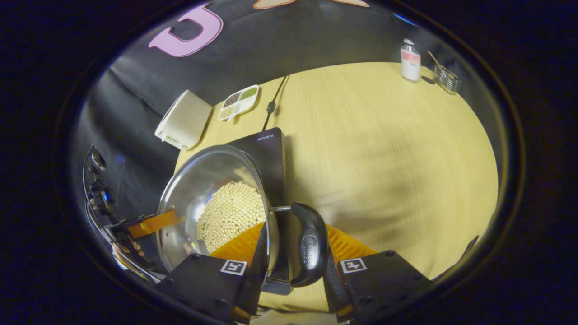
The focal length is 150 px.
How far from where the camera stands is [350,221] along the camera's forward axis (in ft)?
0.646

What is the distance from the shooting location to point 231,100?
0.449 metres

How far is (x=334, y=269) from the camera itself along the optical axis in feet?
0.202

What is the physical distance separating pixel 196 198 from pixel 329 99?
39.3cm

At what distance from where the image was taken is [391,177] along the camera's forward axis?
7.83 inches

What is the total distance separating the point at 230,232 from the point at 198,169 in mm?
131

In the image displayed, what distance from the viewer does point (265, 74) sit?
1.396 feet

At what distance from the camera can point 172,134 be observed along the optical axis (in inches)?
13.21

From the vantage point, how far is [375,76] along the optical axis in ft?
0.991

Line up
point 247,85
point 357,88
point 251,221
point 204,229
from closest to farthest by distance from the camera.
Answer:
point 251,221
point 204,229
point 357,88
point 247,85

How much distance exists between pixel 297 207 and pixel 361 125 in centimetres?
24.1

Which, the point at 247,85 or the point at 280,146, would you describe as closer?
the point at 280,146

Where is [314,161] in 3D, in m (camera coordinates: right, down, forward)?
(0.046, -0.010, 0.265)

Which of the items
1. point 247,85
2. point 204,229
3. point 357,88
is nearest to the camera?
point 204,229

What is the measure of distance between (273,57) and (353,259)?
562 millimetres

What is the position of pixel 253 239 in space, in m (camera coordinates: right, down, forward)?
(-0.030, 0.070, 0.104)

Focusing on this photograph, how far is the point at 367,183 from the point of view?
0.212 metres

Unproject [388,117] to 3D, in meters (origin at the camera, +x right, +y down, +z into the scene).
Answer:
(0.212, -0.119, 0.243)

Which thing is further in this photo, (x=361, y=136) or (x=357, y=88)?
(x=357, y=88)

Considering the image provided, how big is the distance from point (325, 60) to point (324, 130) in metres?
0.352

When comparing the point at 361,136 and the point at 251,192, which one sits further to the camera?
the point at 361,136

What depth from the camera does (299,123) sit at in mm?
317

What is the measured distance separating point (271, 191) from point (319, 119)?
0.208 metres
